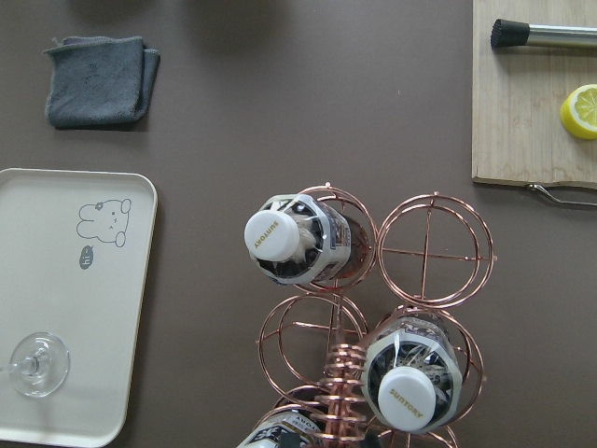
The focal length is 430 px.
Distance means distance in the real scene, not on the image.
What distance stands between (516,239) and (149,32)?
0.532 meters

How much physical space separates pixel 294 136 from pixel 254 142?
5.0 centimetres

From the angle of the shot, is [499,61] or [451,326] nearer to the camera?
[451,326]

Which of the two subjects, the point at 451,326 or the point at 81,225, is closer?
the point at 451,326

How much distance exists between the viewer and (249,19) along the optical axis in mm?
578

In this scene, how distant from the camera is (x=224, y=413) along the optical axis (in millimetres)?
463

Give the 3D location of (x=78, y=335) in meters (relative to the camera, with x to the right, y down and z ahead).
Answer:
(-0.249, 0.123, 0.491)

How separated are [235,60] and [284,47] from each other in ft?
0.215

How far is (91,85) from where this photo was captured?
1.830ft

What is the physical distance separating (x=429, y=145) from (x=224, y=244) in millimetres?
271

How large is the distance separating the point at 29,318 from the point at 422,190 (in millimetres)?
478

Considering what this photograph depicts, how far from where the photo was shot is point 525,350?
0.458 meters

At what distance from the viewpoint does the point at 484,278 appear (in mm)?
456

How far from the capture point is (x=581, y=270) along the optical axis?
47.4cm

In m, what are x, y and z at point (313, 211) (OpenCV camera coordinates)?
(0.010, -0.011, 0.303)

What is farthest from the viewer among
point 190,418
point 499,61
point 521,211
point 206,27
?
point 206,27

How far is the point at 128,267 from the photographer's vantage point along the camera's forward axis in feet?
1.660

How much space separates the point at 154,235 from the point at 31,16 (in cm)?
37.6

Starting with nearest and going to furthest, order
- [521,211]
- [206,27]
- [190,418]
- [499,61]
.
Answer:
1. [190,418]
2. [521,211]
3. [499,61]
4. [206,27]

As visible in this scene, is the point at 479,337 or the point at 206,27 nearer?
the point at 479,337

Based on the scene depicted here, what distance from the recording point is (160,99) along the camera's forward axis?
55.8 centimetres

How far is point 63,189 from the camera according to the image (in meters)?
0.535

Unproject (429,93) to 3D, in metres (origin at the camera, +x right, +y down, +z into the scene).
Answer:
(0.161, -0.164, 0.535)
